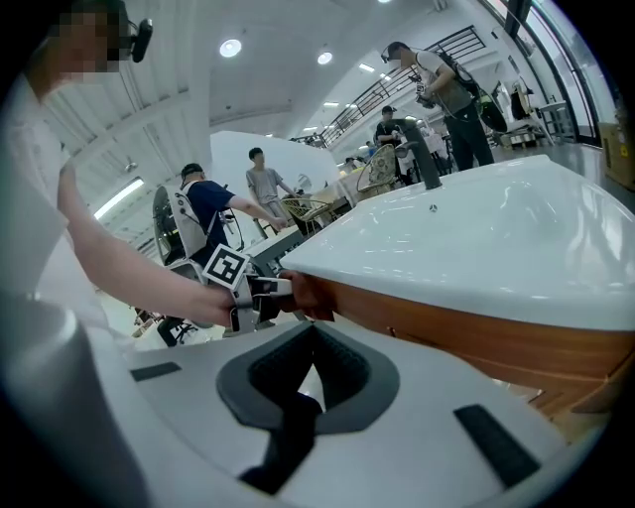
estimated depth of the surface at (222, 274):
9 in
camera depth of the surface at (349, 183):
52 in
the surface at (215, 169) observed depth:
101 in
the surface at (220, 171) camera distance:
103 in
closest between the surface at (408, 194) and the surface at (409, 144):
The surface at (409, 144)
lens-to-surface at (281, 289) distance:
11 in
